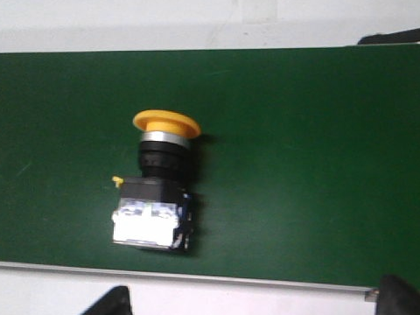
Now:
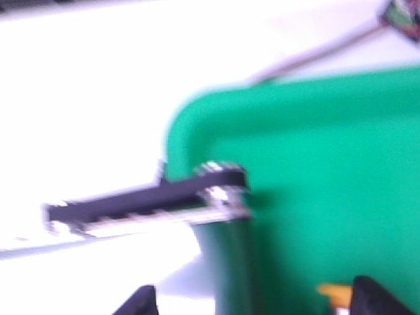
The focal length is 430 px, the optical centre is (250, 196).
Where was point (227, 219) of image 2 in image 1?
out of view
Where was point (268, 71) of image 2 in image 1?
out of view
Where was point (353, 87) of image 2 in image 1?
out of view
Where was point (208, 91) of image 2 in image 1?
out of view
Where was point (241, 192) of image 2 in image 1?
out of view
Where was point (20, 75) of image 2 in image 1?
out of view
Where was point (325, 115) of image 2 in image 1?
out of view
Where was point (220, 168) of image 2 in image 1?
out of view
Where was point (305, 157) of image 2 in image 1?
out of view
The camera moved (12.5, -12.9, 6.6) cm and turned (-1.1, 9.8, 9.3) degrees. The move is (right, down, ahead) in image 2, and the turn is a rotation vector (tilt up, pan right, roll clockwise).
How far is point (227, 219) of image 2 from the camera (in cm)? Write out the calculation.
Same point in image 1: out of view, so can't triangulate
Estimated depth ~ 21.4 cm
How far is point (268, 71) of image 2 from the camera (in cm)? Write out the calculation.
Same point in image 1: out of view, so can't triangulate
Estimated depth ~ 30.8 cm
